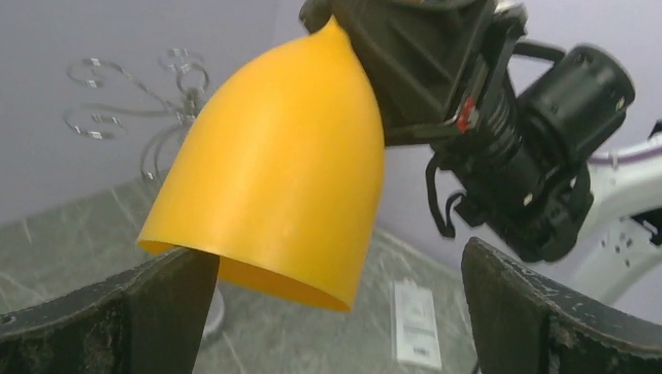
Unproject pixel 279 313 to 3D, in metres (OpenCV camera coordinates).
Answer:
(-0.078, 0.195, 0.690)

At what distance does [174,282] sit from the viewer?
115 mm

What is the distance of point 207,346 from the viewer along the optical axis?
613 millimetres

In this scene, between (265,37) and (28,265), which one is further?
(265,37)

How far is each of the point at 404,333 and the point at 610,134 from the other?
492 millimetres

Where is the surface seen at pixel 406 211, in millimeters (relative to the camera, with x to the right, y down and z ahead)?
(164, 53, 954)

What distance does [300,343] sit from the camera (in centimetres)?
65.2

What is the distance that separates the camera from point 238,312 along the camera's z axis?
2.215 ft

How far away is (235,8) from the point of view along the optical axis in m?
0.885

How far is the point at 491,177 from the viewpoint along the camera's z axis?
0.284 m

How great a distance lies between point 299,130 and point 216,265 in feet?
0.171

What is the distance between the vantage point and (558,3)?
678mm

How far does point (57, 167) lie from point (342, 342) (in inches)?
21.21

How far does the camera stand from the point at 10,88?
24.90 inches

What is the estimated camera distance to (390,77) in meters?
0.207

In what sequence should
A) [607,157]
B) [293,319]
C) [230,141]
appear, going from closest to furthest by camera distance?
[230,141] → [607,157] → [293,319]

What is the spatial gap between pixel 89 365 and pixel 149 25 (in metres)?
0.781

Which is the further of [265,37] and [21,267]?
[265,37]

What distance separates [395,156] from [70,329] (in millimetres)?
873

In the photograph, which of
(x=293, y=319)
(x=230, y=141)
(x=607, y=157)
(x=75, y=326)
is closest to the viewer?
(x=75, y=326)

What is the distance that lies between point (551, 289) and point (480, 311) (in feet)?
0.106

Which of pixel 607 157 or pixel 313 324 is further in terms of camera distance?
pixel 313 324

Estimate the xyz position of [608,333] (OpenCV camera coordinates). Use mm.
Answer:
(44, 23, 67)
